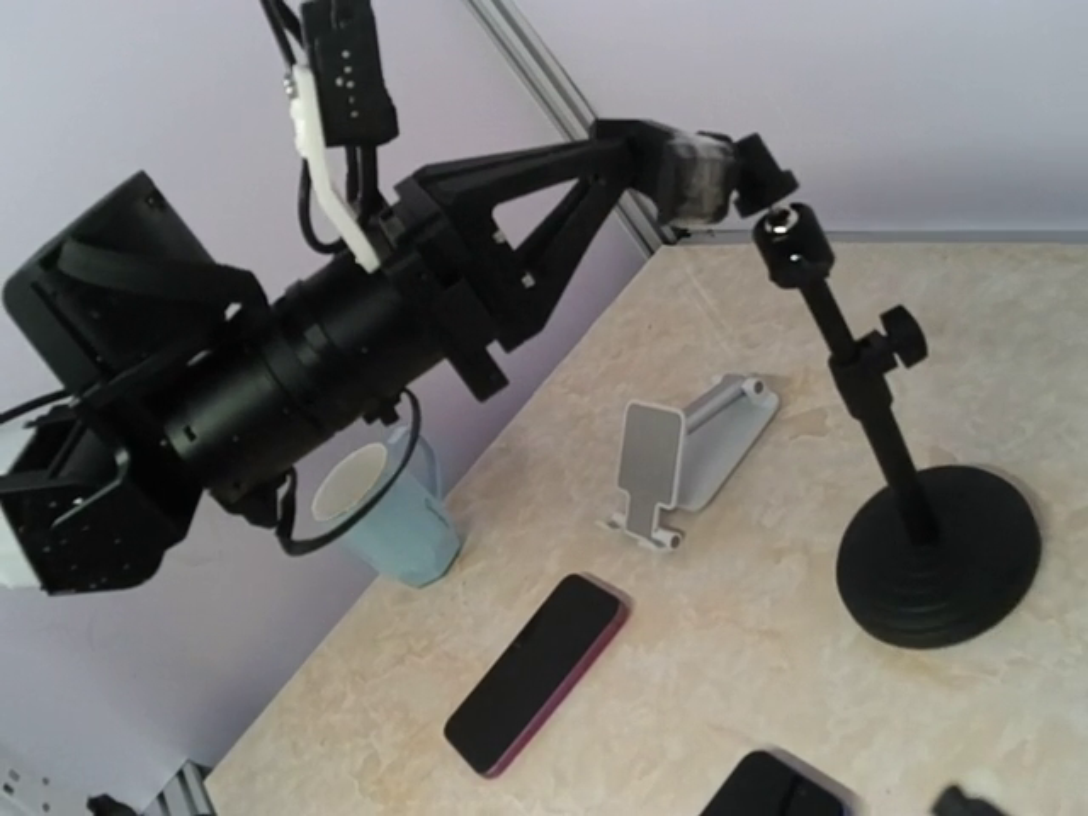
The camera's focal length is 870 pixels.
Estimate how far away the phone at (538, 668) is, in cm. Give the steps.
True size ~ 14.8 cm
Endpoints: (465, 759), (606, 586)
Apparent size = sqrt((606 - 465)**2 + (759 - 586)**2) = 223 px
Depth = focal length * true size / apparent size = 870 * 14.8 / 223 = 57.7 cm
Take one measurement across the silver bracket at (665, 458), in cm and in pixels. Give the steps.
True size ~ 13.9 cm
Endpoints: (615, 528), (726, 376)
Apparent size = sqrt((726 - 615)**2 + (528 - 376)**2) = 188 px
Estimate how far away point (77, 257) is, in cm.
26.4
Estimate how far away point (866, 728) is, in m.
0.402
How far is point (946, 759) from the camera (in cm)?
36.4
